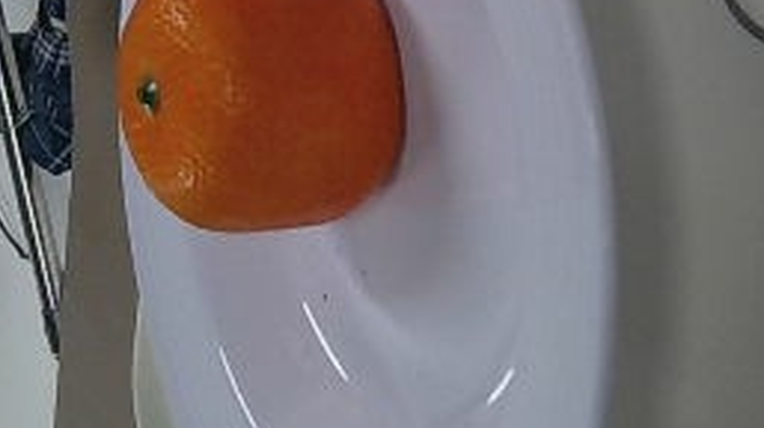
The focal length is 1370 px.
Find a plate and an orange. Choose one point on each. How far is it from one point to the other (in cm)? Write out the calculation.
Plate: pixel (387, 375), depth ≈ 35.0 cm
Orange: pixel (260, 69), depth ≈ 30.8 cm
Difference across the image ≈ 8.5 cm
Depth difference = 35.0 − 30.8 = 4.2 cm
Straight-line distance = √(difference across the image² + depth difference²) = √(8.5² + 4.2²) = 9.5 cm
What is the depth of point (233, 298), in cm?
38.0
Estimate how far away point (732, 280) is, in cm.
24.2
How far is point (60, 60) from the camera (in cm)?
79.9
